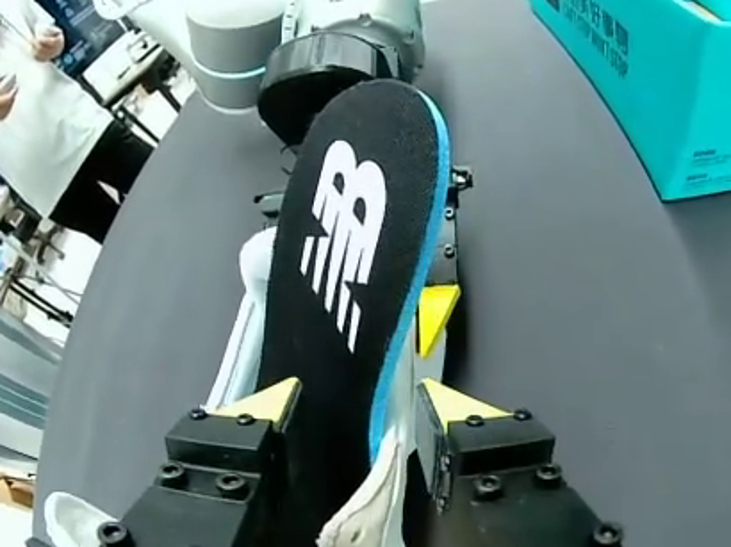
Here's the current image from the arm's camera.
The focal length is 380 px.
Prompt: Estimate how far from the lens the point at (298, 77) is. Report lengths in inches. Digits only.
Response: 5.9

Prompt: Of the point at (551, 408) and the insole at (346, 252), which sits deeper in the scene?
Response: point at (551, 408)

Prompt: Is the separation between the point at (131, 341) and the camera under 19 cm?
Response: nope

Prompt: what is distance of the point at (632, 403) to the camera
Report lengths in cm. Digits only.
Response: 15.7

